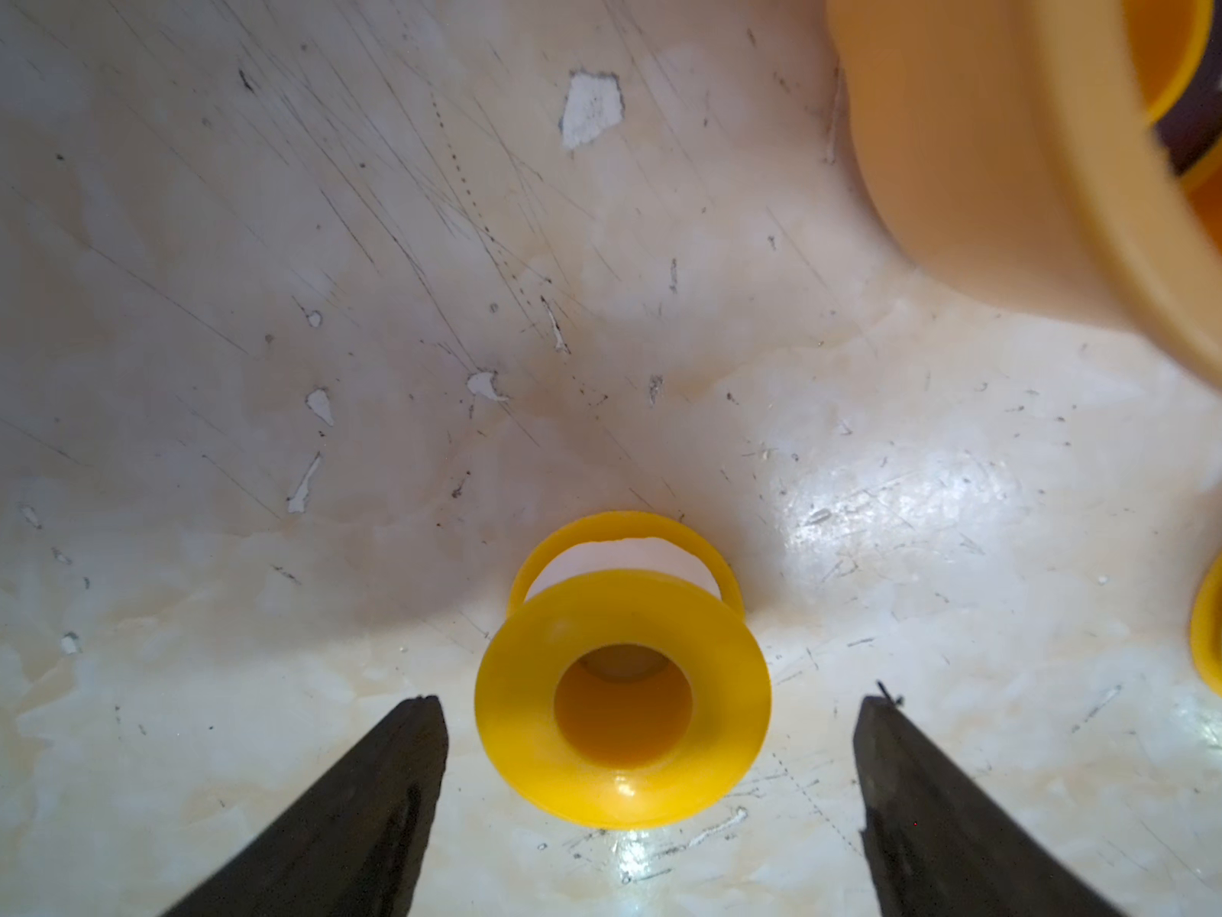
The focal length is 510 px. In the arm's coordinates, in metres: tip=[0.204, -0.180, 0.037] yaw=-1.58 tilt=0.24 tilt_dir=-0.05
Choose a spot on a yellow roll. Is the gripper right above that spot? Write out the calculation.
Yellow roll: pixel (622, 628)
Going straight down, the gripper lands at: (635, 636)
Offset right in the picture ≈ -0.002 m
Offset up in the picture ≈ 0.019 m
Picture right, in the arm's axes = (cos(yaw), sin(yaw)) = (cos(-1.58), sin(-1.58)) = (-0.009, -1.000)
Picture up, in the arm's axes = (-sin(yaw), cos(yaw)) = (1.000, -0.009)
Move = offset right × picture right + offset up × picture up = -0.002 × (-0.009, -1.000) + 0.019 × (1.000, -0.009) = (0.019, 0.002) m
Target = tip + move = (0.204, -0.180) + (0.019, 0.002) = (0.223, -0.178) m
Length of the move = √(0.019² + 0.002²) = 0.019 m
Lined up (within 0.02 m)? 0.019 < 0.02, so yes
